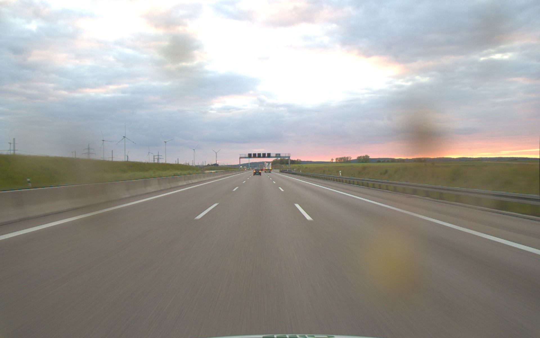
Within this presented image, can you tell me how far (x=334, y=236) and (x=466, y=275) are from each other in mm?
3893

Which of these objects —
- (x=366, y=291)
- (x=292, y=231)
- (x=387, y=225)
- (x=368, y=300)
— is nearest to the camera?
(x=368, y=300)

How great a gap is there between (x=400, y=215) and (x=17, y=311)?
12353 millimetres

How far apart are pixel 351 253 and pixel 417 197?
58.9 ft

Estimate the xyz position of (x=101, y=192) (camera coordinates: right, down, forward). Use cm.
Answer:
(-738, 105, 1938)

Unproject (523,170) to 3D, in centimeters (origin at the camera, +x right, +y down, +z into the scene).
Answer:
(1187, 20, 2165)

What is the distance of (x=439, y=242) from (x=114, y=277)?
657 cm

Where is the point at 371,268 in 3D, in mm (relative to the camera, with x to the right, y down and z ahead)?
(1485, 1481, 6948)

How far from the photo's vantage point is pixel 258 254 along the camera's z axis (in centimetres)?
802

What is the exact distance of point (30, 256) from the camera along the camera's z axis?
25.7ft

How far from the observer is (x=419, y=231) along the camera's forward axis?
11144 millimetres

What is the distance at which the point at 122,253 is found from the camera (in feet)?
26.5

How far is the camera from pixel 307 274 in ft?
21.6

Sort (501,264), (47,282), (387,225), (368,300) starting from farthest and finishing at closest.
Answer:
1. (387,225)
2. (501,264)
3. (47,282)
4. (368,300)

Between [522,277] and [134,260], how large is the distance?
5942mm

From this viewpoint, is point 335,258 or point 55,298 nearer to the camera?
point 55,298

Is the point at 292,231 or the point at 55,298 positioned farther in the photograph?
the point at 292,231

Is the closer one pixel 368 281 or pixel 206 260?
pixel 368 281

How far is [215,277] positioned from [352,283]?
188cm

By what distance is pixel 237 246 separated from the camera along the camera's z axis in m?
8.86

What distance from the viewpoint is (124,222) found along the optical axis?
12529 millimetres

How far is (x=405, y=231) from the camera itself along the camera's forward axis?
1114cm

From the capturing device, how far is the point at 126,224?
39.7 feet
